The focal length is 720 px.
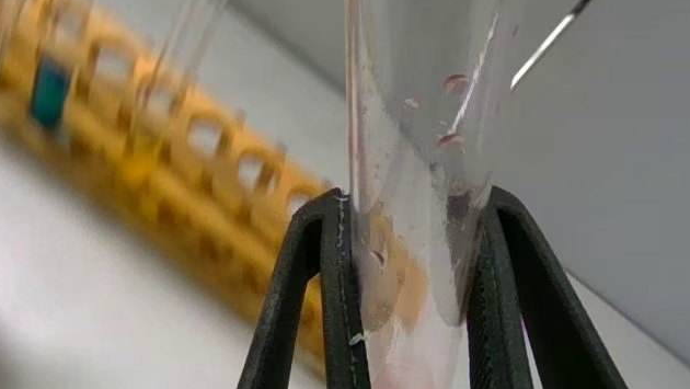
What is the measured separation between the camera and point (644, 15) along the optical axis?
42.8cm

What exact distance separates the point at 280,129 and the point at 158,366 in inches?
7.91

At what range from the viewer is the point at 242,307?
39.0 centimetres

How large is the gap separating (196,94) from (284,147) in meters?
0.140

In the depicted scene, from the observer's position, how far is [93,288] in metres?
0.366

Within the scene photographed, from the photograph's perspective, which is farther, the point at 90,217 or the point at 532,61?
the point at 532,61

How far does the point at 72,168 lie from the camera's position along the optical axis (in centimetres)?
39.3

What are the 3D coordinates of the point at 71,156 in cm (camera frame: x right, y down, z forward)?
(-15.0, -2.1, 39.4)

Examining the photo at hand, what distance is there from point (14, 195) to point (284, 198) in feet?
0.491

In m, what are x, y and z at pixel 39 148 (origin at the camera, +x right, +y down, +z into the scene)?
(-0.168, -0.025, 0.396)

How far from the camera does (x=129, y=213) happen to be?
39.0 centimetres

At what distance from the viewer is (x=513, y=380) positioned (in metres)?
0.095

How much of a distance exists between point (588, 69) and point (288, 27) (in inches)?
8.71

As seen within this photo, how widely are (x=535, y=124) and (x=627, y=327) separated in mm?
182

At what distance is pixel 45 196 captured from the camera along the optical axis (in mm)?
385

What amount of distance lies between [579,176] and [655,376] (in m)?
0.167

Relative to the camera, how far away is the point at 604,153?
19.21 inches

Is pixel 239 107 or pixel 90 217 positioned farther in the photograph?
pixel 239 107

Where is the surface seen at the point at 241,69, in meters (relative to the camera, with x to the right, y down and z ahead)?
(-0.074, -0.089, 0.519)

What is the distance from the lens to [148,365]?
35.5 cm
